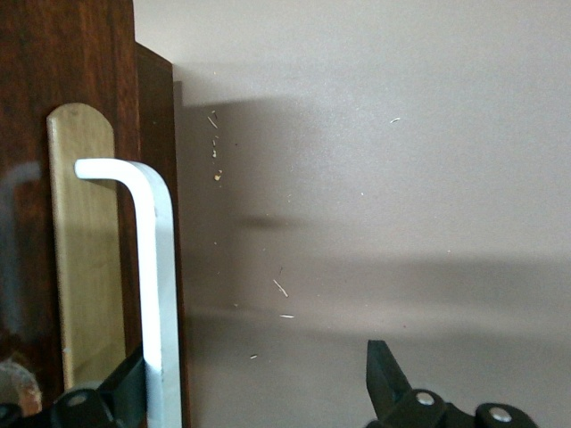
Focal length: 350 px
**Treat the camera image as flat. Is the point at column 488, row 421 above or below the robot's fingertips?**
Below

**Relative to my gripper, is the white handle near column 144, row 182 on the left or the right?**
Left

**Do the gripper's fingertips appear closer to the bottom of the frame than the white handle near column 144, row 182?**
Yes

